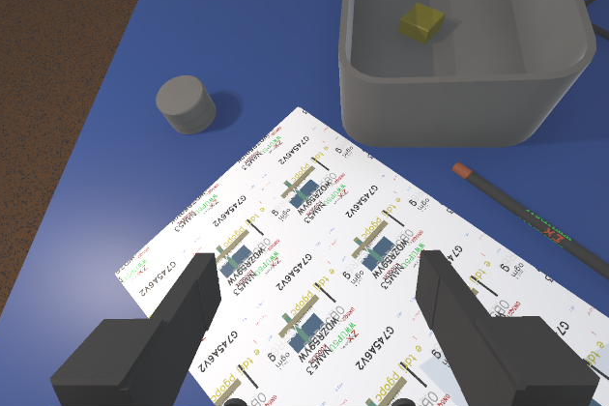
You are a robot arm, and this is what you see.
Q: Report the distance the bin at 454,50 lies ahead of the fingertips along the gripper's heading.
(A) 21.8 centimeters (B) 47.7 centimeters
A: A
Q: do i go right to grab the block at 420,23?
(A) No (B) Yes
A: B
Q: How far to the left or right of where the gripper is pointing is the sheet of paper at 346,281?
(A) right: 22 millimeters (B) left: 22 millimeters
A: A
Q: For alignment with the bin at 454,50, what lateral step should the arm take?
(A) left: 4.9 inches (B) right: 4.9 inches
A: B
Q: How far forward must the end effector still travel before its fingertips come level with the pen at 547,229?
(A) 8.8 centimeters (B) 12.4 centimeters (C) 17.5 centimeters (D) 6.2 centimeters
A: A
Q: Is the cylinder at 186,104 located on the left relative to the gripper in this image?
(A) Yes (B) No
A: A
